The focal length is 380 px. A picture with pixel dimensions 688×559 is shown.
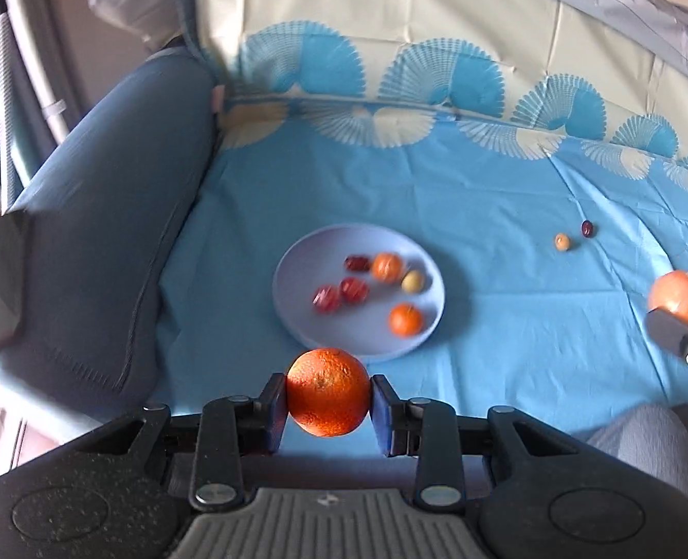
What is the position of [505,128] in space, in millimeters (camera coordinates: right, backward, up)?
(333, -697, 311)

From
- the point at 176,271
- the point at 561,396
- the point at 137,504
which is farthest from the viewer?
the point at 176,271

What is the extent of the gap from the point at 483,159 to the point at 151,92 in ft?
1.924

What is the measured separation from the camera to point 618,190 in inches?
24.86

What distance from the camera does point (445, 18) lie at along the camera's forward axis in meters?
0.589

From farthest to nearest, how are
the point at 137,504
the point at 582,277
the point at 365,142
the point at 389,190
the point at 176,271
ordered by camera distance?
the point at 365,142, the point at 389,190, the point at 582,277, the point at 176,271, the point at 137,504

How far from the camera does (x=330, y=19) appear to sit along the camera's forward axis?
1.937 ft

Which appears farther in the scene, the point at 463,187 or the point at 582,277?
the point at 463,187

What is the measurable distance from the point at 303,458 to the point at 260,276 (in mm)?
226

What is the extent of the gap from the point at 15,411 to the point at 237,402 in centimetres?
38.9

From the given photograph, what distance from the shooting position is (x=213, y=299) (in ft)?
1.428

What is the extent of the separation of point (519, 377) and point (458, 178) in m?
0.359

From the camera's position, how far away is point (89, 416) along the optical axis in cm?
27.3

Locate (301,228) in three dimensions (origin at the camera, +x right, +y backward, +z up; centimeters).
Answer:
(-5.8, -52.5, 7.1)

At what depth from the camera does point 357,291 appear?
432 millimetres

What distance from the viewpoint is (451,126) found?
70.5cm

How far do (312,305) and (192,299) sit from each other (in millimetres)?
144

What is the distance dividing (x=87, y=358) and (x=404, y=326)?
31.8cm

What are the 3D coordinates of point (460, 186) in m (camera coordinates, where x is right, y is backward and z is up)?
(0.194, -0.604, 0.155)

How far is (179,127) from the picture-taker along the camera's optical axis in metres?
0.521

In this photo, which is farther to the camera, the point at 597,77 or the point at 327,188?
the point at 597,77

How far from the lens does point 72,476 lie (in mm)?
53

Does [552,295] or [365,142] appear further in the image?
[365,142]
